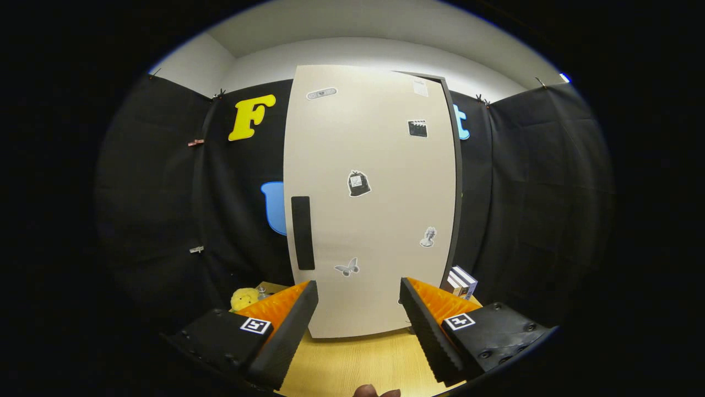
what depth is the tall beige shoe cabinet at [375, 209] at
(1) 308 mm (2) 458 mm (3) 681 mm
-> 1
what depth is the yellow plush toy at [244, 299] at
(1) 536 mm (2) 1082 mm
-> 1
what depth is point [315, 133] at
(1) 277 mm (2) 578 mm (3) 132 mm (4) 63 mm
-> 1
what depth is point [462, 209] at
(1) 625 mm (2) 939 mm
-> 2
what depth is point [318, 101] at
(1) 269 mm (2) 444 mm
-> 1
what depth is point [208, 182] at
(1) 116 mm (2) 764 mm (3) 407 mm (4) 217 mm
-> 2
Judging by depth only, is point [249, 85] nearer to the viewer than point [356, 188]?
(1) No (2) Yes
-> 1
